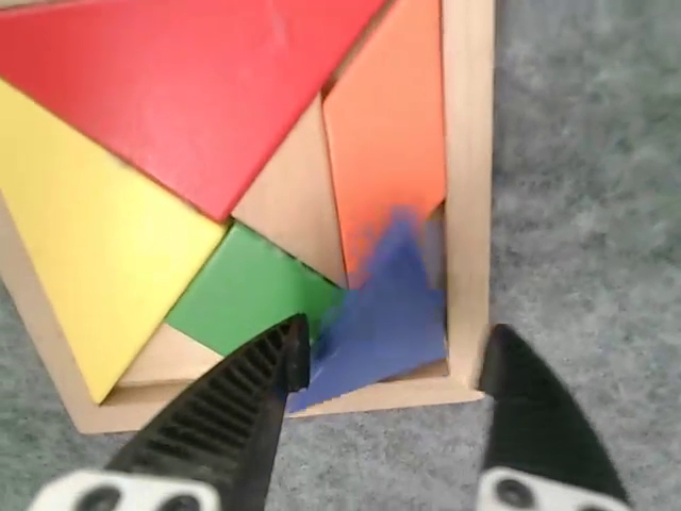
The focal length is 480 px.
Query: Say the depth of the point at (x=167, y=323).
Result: Approximately 12.6 cm.
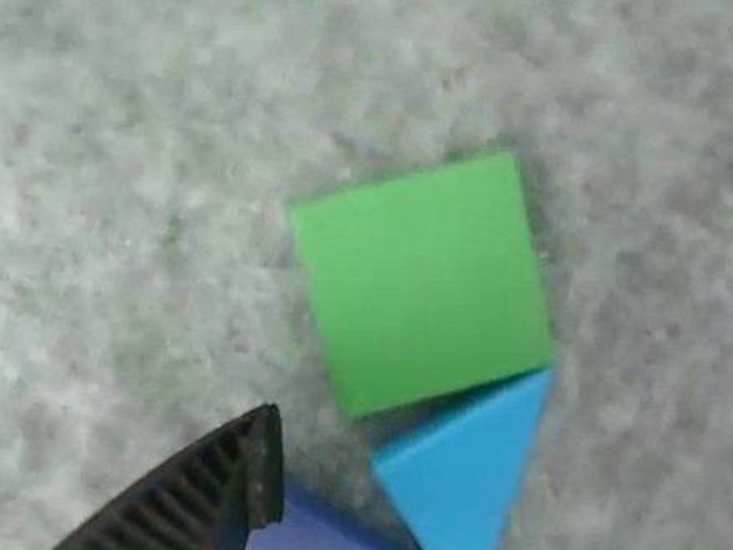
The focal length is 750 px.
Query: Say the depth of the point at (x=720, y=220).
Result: Approximately 13.5 cm.
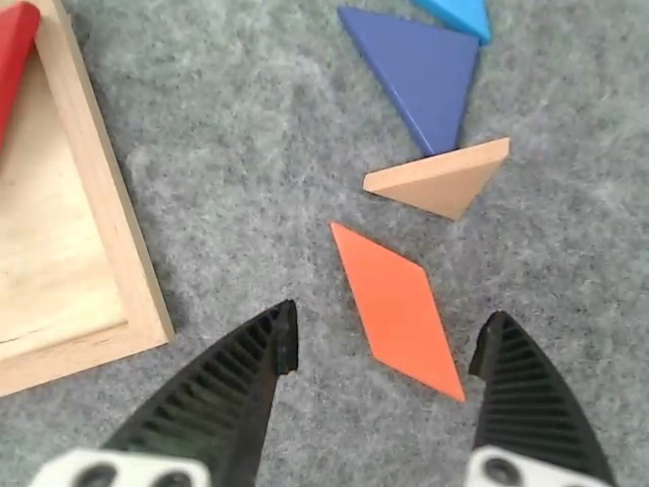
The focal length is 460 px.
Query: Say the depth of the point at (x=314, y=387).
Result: Approximately 16.2 cm.
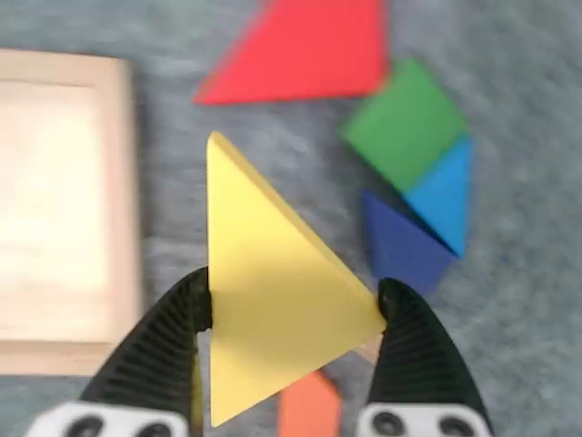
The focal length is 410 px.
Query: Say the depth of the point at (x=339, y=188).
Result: Approximately 16.6 cm.
